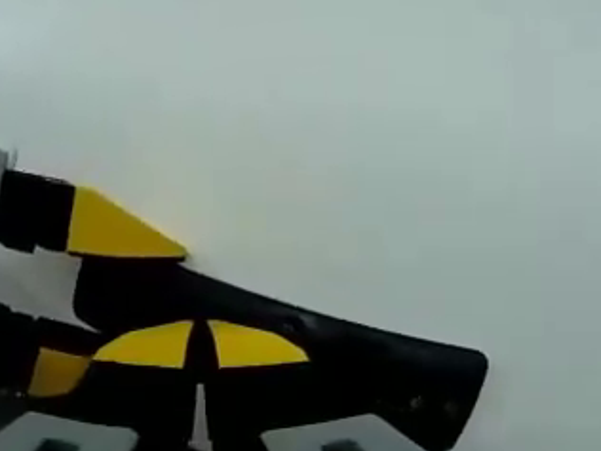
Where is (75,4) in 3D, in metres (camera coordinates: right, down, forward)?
(-0.121, -0.120, 0.170)

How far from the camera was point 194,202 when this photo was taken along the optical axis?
149mm

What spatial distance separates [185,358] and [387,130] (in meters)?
0.098

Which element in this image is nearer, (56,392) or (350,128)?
(56,392)

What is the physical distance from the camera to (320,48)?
14.3 cm

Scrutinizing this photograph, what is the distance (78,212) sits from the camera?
0.102 m

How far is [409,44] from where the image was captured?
13.6 centimetres

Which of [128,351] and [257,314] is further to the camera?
[257,314]

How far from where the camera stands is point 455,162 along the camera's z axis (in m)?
0.132

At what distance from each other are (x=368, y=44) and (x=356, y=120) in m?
0.031

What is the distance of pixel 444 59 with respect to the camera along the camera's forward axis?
0.134m

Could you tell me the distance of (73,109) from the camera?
164mm

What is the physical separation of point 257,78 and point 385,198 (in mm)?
67

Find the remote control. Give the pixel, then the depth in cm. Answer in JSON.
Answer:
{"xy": [398, 377], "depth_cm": 11.9}

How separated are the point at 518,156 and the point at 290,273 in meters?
0.091

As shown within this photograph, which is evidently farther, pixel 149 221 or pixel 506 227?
pixel 149 221

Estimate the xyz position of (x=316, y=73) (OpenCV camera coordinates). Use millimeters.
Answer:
(7, -56, 143)

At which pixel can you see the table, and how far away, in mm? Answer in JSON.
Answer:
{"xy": [358, 27], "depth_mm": 140}

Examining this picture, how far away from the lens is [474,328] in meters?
0.127
